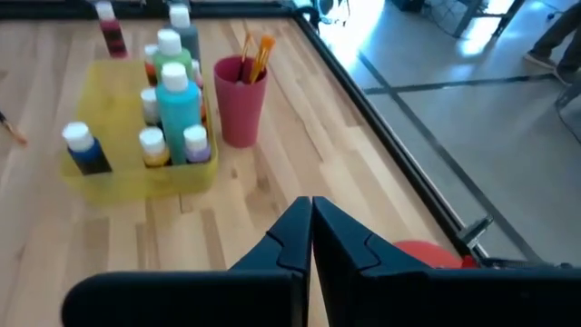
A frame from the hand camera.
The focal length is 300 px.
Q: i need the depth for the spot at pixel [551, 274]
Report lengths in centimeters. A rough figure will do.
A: 4
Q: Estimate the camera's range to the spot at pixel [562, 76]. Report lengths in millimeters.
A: 2637
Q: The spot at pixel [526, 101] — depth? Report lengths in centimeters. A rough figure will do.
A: 237
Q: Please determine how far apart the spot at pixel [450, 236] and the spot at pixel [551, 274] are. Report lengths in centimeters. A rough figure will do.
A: 45
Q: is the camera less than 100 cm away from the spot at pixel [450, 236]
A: Yes
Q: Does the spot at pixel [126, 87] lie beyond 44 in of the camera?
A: No
